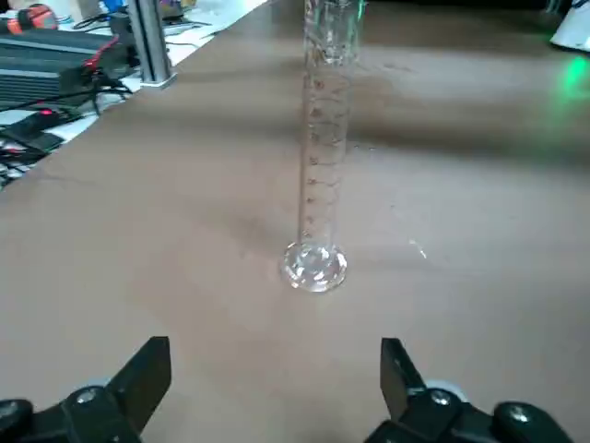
1. How far do I shift left or right to line up with the graduated cylinder @ x=323, y=176?
1.0 inches right
2. up/down in my cam frame to face the graduated cylinder @ x=323, y=176
up
